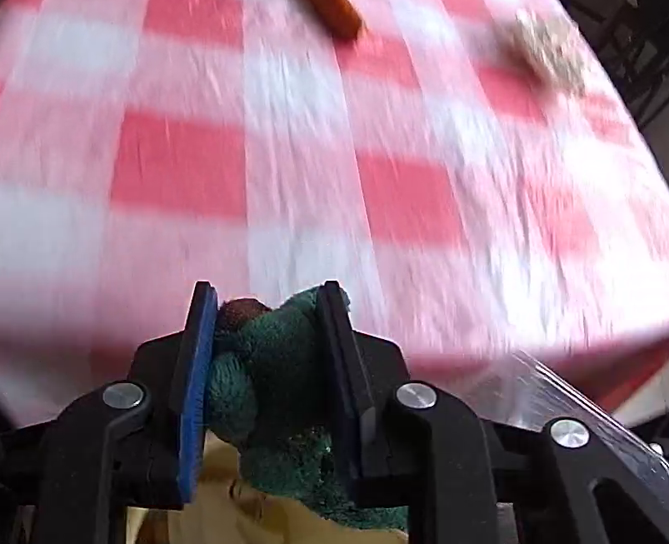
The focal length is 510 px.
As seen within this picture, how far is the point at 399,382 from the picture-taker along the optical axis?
96 mm

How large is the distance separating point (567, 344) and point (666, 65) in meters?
1.316

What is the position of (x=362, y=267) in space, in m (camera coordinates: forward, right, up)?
(0.220, 0.012, 0.002)

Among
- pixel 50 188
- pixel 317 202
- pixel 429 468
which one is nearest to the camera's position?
pixel 429 468

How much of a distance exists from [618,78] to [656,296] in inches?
52.75

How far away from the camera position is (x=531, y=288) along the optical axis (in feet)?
0.841

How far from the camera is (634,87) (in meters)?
1.271

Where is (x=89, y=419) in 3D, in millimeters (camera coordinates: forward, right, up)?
(73, -38, -25)

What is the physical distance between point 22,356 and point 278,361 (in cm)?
11.2

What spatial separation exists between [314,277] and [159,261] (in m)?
0.062

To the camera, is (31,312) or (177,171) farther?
(177,171)

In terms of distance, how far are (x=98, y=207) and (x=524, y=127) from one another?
27.7 centimetres

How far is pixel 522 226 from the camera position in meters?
0.277

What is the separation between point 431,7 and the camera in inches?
14.15

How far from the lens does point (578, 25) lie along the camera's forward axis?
138.6 cm

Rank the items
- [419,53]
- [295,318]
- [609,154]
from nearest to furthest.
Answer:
[295,318]
[419,53]
[609,154]

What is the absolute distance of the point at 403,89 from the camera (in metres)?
0.292

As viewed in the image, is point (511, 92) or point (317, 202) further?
point (511, 92)

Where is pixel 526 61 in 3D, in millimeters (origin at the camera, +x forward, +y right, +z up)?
(379, 165, 165)

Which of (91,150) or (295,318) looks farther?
(91,150)

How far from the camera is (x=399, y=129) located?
0.273 meters

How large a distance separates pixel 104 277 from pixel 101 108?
82 mm

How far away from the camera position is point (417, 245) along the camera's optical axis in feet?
0.783
